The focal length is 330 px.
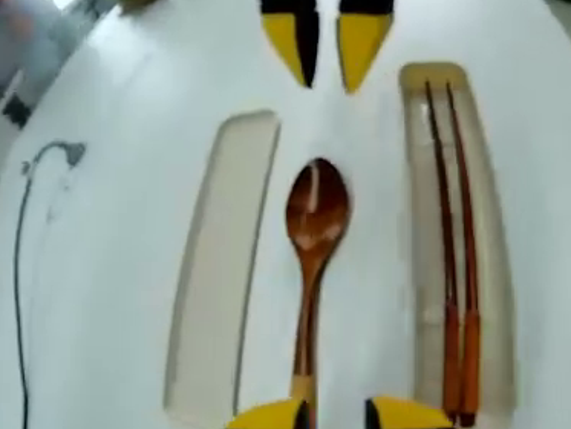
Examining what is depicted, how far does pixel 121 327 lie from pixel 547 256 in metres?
0.305

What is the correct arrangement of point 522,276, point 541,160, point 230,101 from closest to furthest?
point 522,276 → point 541,160 → point 230,101

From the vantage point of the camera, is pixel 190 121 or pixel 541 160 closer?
pixel 541 160

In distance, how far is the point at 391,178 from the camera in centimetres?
19.6

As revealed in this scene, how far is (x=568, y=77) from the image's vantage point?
182 mm

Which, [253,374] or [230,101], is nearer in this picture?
[253,374]

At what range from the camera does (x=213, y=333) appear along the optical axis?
7.57 inches

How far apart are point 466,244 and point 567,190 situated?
8.8cm

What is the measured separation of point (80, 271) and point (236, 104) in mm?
223

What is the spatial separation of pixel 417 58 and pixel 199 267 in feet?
0.799

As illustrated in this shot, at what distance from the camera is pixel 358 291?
6.75 inches

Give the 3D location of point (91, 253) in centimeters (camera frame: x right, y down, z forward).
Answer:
(-19.7, 3.1, 27.8)

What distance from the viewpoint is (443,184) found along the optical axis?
6.97 inches

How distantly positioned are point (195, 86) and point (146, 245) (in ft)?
0.609

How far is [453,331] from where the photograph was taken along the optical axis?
0.137 meters

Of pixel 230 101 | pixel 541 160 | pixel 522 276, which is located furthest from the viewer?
pixel 230 101

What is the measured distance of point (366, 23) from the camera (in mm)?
126

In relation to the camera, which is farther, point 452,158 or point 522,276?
point 452,158

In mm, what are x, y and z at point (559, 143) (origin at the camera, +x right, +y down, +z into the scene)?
(189, -60, 163)

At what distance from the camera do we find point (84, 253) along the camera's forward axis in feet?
0.929

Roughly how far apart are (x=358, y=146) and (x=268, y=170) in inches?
2.62

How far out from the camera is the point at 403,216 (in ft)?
0.596

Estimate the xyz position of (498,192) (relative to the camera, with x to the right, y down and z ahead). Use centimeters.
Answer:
(12.8, -1.8, 16.5)
